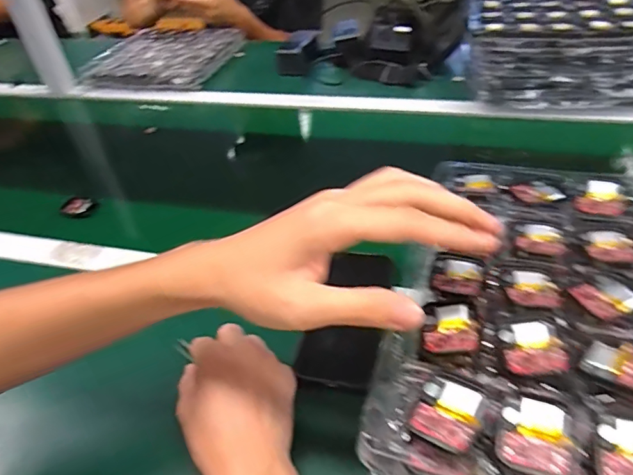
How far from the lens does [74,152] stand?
1.10 metres

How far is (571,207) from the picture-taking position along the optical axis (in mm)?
379

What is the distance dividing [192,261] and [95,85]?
885 millimetres

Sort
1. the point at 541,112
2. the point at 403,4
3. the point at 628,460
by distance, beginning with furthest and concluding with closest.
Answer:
1. the point at 403,4
2. the point at 541,112
3. the point at 628,460

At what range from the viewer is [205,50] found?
1.06m

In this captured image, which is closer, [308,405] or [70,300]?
[70,300]

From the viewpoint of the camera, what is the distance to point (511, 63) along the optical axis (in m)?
0.74

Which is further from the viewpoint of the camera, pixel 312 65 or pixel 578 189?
pixel 312 65

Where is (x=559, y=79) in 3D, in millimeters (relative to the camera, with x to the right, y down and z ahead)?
(376, -244, 738)

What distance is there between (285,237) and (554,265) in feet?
0.64

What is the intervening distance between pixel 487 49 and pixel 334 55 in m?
0.35

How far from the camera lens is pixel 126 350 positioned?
0.46 metres

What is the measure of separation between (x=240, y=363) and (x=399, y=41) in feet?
2.50

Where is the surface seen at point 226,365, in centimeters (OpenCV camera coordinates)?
(-6.9, 9.8, 36.8)

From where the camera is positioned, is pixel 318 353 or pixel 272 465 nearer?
pixel 272 465

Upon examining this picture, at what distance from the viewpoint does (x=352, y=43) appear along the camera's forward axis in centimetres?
99.2

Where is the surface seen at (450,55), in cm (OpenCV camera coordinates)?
(25.6, -34.8, 91.7)

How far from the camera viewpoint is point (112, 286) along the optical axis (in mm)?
304

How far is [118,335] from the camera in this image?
31.9 cm

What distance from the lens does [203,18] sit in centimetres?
117.8

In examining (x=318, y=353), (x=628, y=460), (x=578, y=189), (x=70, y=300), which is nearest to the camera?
(x=628, y=460)

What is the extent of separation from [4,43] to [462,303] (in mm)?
1608

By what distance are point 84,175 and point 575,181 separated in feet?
3.60
